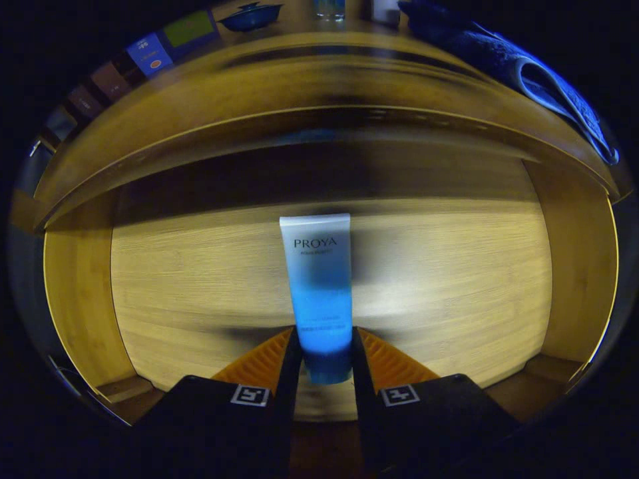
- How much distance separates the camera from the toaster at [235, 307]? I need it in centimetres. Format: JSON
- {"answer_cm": null}
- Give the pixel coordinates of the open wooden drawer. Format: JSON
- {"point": [448, 279]}
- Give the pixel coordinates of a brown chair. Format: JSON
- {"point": null}
